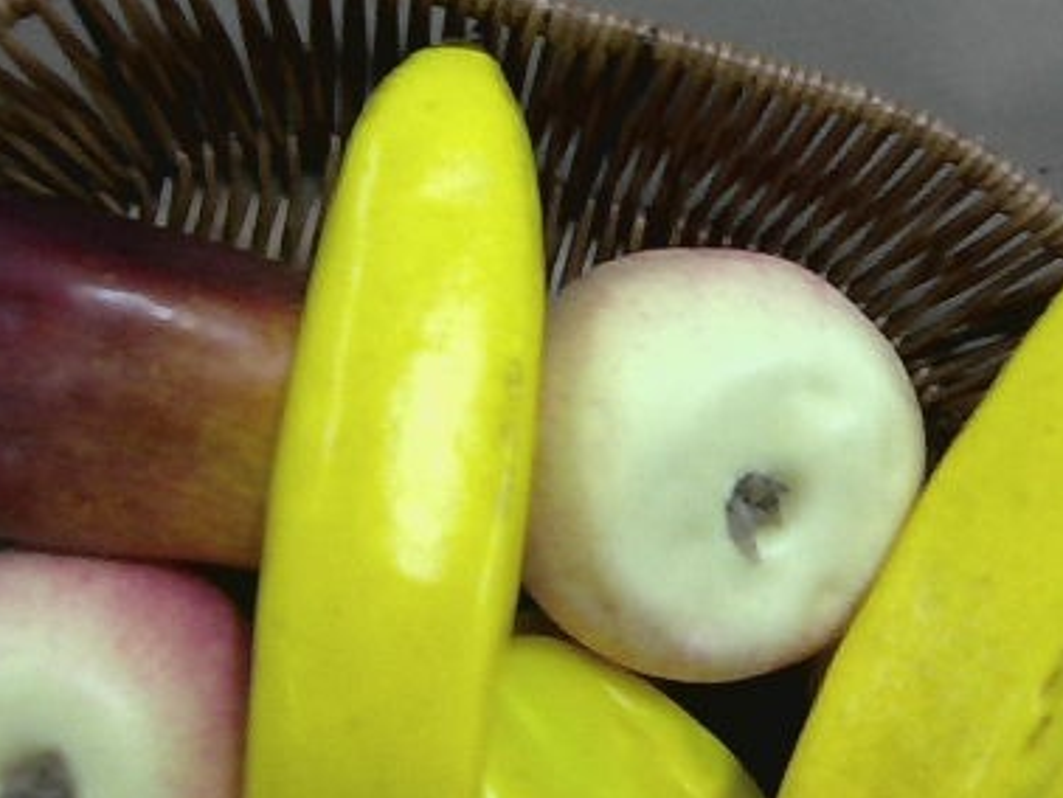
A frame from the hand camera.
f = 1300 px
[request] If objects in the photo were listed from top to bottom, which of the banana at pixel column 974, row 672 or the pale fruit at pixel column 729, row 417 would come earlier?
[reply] the pale fruit
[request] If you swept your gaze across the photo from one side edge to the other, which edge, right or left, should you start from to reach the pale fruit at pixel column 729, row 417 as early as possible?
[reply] right
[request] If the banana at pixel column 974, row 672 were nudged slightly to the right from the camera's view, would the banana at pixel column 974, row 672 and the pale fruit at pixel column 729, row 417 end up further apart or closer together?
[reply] further apart
